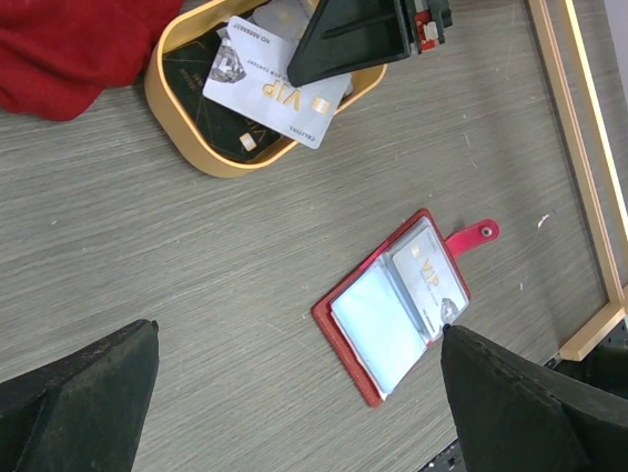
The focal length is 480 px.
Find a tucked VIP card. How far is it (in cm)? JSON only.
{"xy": [249, 86], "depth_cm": 31.7}
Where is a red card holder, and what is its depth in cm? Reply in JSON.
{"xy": [474, 236], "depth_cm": 46.2}
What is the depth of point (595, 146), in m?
0.578
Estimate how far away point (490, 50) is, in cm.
52.1
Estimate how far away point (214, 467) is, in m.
0.326
